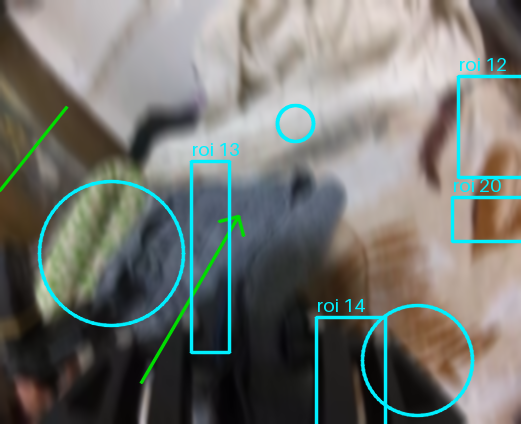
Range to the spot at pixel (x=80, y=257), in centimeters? Depth: 32.0cm.
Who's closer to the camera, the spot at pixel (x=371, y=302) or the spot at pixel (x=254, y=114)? It looks like the spot at pixel (x=371, y=302) is nearer.
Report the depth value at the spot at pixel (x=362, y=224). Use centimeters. Approximately 18.0cm.
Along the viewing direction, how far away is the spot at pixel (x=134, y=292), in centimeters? The camera is 14.8cm from the spot at pixel (x=134, y=292).
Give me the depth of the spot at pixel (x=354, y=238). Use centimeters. Somewhere near 17.6cm.
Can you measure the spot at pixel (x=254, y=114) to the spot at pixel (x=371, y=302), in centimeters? Looks like 35.6cm.
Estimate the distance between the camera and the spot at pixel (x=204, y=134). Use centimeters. Roughly 41.4cm.
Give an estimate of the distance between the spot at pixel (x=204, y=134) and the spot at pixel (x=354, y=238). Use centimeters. About 35.6cm apart.
